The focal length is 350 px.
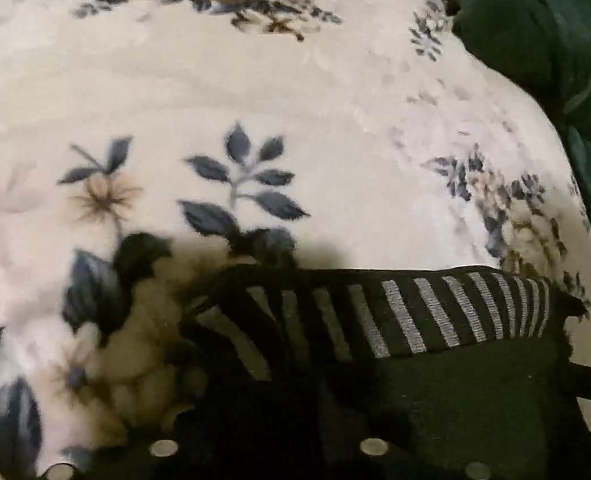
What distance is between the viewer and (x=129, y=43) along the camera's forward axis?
19.2 centimetres

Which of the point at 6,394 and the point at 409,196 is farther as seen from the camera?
the point at 409,196

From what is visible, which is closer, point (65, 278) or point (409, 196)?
point (65, 278)

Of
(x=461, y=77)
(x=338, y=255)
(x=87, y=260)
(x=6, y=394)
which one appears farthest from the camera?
(x=461, y=77)

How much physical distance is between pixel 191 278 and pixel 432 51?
369 mm

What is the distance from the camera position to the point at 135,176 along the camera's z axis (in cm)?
15.1

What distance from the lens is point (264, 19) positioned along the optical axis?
251 mm

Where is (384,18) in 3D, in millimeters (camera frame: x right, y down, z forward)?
(105, -253, 331)

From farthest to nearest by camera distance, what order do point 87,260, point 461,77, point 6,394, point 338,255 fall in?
point 461,77 > point 338,255 > point 87,260 > point 6,394

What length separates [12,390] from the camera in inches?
3.62

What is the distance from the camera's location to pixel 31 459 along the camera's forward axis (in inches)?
3.26

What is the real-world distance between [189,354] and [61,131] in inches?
5.22

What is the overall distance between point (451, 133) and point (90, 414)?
0.31m

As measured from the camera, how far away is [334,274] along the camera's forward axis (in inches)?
6.37

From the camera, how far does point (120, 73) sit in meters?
0.18

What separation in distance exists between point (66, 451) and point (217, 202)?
0.414ft

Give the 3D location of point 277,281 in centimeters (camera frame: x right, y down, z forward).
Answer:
(-0.8, 1.8, 15.0)

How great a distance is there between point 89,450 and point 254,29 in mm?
288

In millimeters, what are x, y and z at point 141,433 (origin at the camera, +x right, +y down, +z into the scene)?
(-57, 70, 106)

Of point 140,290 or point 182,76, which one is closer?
point 140,290

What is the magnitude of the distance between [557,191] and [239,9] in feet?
1.21

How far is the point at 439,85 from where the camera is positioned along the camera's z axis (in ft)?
0.99

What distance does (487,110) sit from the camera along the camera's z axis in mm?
323
